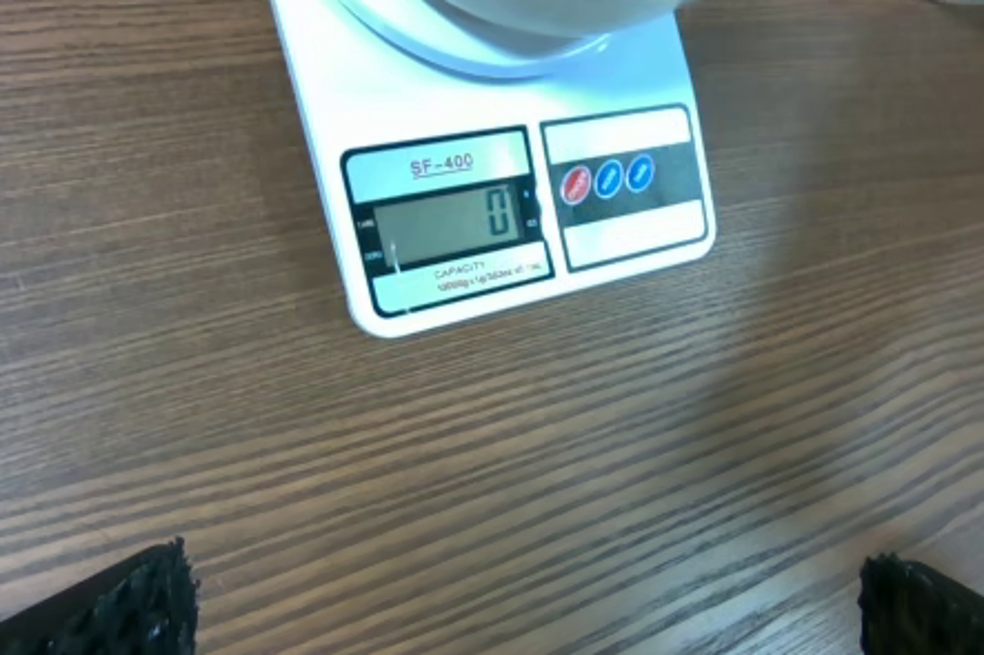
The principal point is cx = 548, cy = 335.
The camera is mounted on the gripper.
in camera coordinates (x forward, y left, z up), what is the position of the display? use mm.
(243, 36, 37)
